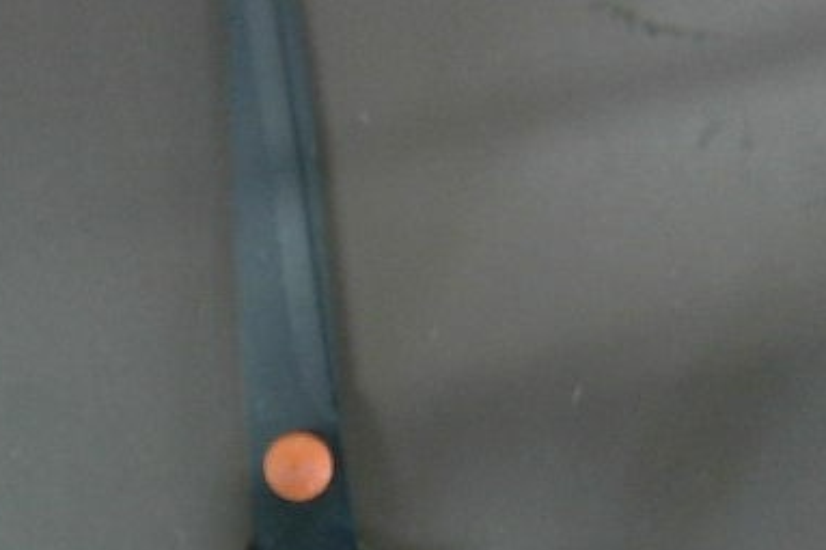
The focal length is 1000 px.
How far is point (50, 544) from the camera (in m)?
0.160
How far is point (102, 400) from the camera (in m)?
0.156
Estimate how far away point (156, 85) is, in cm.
14.7
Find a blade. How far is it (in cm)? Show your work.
Pixel: (305, 540)
Endpoints: (235, 258), (323, 249)
Span in the image = √((323 - 235)² + (258 - 249)²) = 88 px
Physical span ≈ 1.3 cm
Distance from the camera = focal length · physical span / span in the image = 1000 · 1.3 / 88 = 14.8 cm
